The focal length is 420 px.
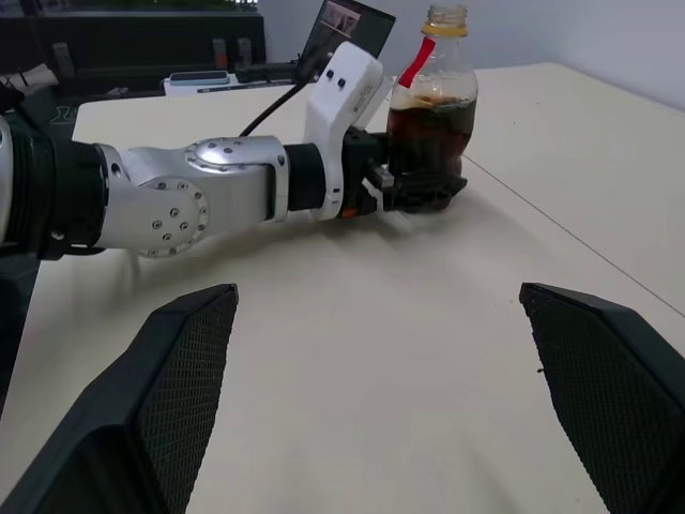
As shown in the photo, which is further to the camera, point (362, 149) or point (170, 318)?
point (362, 149)

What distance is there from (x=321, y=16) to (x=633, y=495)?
3.282 ft

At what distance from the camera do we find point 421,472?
205 millimetres

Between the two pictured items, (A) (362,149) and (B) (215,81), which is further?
(B) (215,81)

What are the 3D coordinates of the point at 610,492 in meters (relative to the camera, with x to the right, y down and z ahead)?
(0.046, 0.039, 0.070)

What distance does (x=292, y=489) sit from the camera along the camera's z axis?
0.647ft

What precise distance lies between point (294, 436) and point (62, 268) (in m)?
0.223

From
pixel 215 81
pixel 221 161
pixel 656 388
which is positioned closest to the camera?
pixel 656 388

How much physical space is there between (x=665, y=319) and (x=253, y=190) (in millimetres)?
297

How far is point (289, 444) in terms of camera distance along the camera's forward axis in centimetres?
21.4

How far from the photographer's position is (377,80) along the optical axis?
271 millimetres

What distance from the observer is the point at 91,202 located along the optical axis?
0.743 feet

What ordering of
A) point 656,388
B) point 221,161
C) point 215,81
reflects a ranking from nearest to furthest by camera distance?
point 656,388 < point 221,161 < point 215,81

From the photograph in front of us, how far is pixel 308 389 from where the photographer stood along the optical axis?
0.784ft

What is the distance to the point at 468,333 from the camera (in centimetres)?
27.2

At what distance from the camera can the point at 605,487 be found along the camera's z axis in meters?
0.072

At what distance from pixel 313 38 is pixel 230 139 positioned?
0.741 meters

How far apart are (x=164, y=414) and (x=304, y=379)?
186 millimetres

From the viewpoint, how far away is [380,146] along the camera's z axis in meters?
0.319

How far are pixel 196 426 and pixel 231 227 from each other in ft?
0.743

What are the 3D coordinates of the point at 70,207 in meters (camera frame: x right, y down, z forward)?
(-0.144, -0.028, 0.221)

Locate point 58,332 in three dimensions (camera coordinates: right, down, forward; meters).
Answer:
(-0.180, 0.047, 0.265)

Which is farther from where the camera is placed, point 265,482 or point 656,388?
point 265,482
